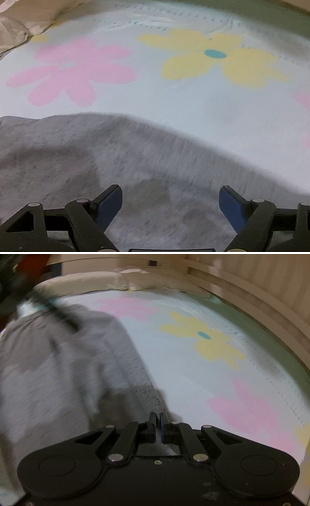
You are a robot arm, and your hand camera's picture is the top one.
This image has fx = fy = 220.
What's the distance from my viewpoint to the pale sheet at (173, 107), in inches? 14.3
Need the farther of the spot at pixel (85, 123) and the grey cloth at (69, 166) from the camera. spot at pixel (85, 123)
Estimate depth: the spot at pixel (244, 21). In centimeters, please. 65.0
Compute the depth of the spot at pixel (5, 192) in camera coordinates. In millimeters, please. 226
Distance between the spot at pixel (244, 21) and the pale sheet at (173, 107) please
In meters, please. 0.513
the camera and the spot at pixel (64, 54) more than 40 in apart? Nope.
